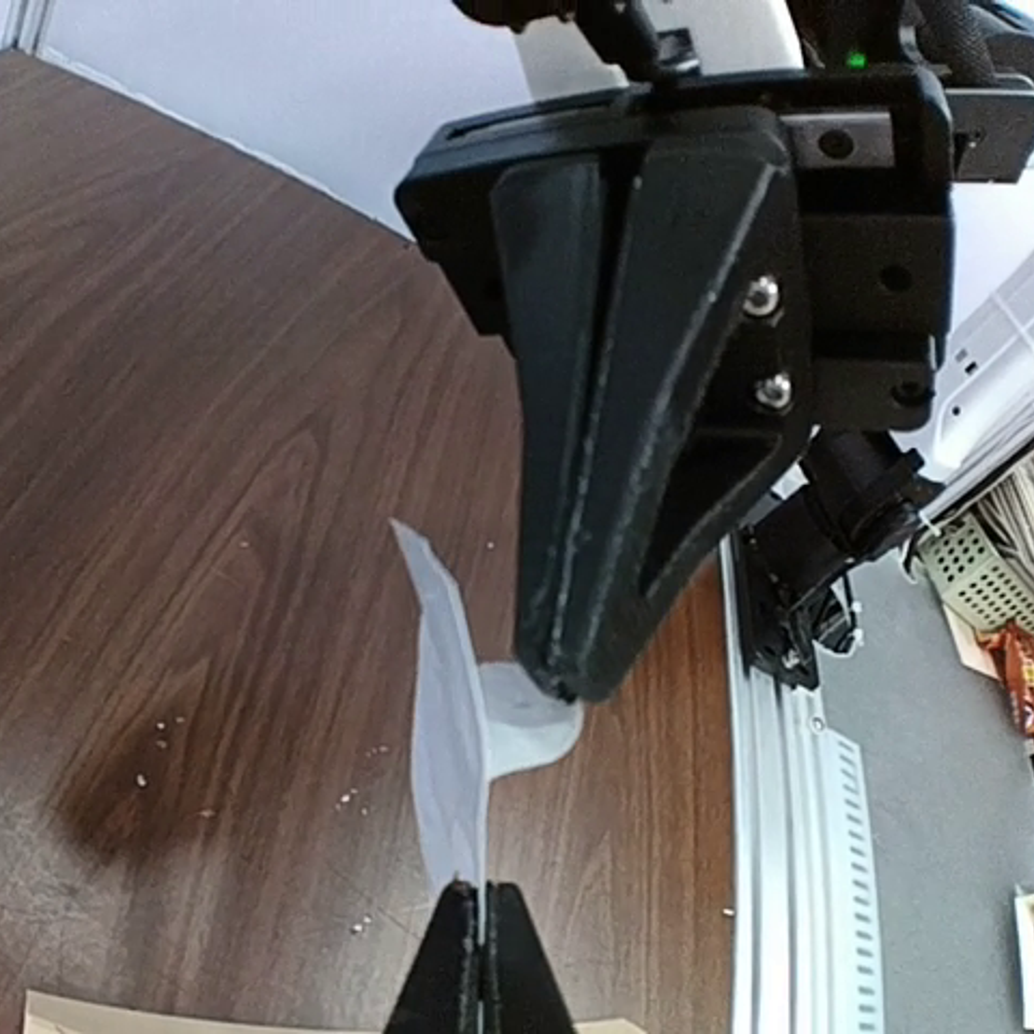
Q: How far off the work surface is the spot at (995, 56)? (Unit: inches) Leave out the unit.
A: 11.9
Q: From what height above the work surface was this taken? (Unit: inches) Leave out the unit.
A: 9.7
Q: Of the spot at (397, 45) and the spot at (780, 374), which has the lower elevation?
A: spot at (397, 45)
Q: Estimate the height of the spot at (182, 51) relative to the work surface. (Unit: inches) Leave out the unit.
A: 1.4
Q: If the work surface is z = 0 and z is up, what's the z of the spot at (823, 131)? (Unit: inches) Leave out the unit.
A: 9.7
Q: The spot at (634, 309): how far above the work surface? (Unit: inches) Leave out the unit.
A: 8.4
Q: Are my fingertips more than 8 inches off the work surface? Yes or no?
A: no
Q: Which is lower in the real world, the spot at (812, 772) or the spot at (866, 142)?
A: spot at (812, 772)
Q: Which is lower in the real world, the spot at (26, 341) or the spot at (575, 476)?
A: spot at (26, 341)
